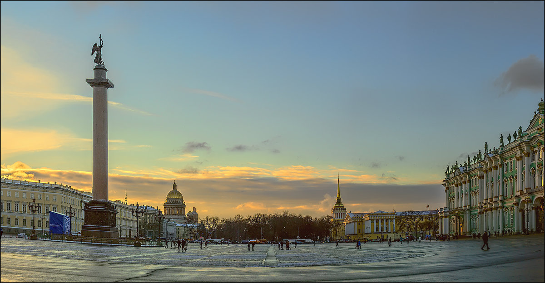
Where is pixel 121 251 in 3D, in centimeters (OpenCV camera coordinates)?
(-1320, 970, 4756)

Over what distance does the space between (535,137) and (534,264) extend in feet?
184

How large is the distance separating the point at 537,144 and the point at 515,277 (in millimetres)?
60536

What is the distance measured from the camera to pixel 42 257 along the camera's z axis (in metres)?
33.5

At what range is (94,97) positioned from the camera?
2621 inches

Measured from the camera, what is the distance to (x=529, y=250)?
32.8m

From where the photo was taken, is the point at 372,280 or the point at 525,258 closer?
the point at 372,280

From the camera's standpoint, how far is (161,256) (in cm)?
4575

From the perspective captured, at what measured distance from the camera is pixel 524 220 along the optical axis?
3017 inches

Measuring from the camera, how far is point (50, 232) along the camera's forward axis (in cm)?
7519

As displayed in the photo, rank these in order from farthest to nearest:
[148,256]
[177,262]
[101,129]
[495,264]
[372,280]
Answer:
[101,129] → [148,256] → [177,262] → [495,264] → [372,280]

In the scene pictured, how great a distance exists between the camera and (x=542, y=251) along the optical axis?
96.7 feet

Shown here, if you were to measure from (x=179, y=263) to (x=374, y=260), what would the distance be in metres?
13.3

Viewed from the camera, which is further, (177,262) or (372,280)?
(177,262)

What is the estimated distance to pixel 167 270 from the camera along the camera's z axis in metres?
27.2

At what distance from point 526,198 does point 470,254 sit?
44289mm

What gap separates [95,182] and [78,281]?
4802 centimetres

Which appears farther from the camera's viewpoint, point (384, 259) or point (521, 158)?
point (521, 158)

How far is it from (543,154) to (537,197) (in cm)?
622

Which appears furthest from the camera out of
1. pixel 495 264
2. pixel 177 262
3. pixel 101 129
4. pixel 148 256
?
pixel 101 129

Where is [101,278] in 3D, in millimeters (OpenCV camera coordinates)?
(-6697, 5377, 21297)

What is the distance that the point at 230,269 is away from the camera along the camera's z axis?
29578mm

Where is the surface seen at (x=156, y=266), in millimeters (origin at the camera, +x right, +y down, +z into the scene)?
(-6429, 6958, 30047)
